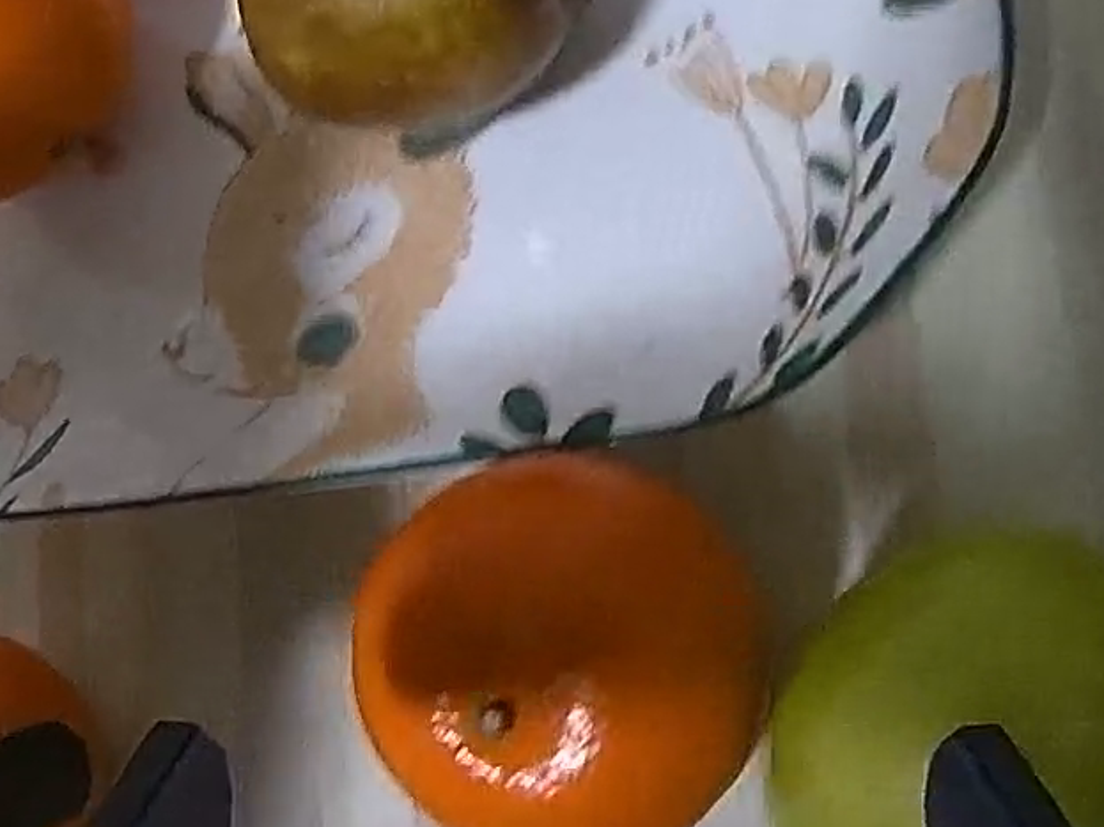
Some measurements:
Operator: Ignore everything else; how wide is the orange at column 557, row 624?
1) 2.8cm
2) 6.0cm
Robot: 2
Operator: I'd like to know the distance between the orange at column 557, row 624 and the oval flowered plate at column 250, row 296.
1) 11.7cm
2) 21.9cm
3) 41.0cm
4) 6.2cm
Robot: 1
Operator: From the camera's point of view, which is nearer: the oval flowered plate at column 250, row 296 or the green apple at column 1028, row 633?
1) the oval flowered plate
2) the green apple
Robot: 2
